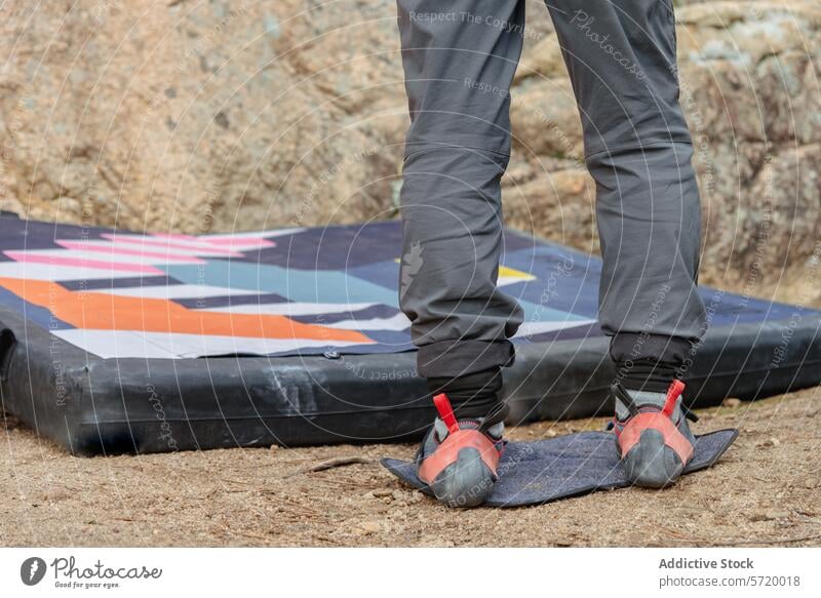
the red climbing shoe seen at x=460, y=456 distance from the gray mat seen at x=567, y=467 (m): 0.2
the gray mat seen at x=567, y=467 distance to camera (m): 2.1
object length the gray mat seen at x=567, y=467 (m): 0.4
